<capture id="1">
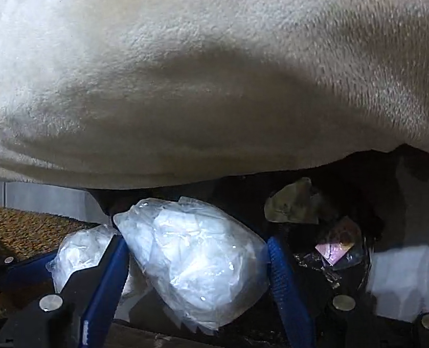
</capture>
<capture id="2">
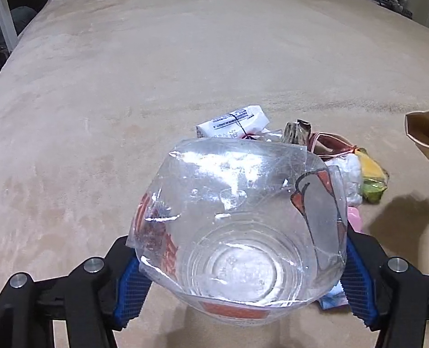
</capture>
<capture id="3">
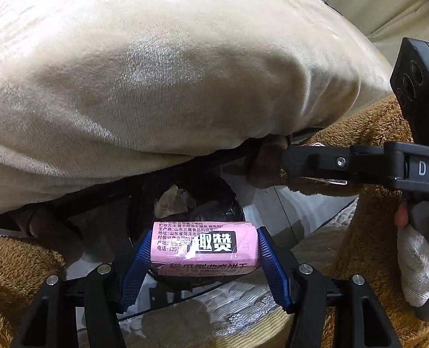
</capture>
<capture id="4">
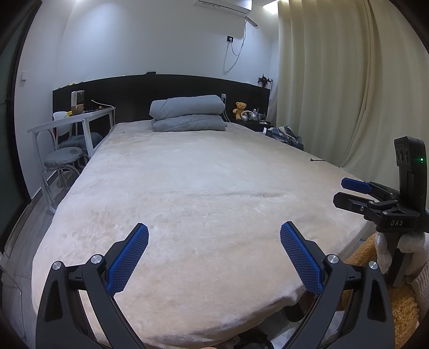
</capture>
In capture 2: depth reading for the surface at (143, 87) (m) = 0.371
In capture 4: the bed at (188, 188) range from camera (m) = 0.518
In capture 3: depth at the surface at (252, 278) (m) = 0.357
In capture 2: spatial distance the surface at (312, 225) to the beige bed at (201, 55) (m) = 0.430
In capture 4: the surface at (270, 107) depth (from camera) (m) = 2.203
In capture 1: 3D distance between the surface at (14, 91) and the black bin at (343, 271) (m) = 0.434
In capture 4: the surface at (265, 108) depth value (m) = 2.334
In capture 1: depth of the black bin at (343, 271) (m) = 0.406
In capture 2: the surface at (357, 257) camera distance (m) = 0.077
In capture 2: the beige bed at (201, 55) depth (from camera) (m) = 0.449
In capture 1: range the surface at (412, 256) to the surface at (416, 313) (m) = 0.095
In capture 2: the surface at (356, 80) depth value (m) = 0.402
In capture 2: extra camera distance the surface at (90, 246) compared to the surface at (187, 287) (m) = 0.145
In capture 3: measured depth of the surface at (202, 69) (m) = 0.110
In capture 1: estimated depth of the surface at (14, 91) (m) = 0.136
